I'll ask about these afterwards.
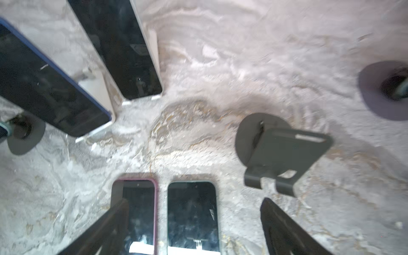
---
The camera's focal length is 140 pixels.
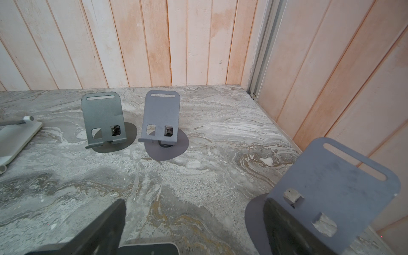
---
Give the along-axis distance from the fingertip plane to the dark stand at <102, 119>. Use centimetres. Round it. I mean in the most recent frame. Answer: Approx. 16 centimetres
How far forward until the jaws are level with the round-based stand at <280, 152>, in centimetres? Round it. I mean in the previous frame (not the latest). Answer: Approx. 5 centimetres
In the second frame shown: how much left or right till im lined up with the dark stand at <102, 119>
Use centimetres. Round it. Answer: Left by 15 centimetres
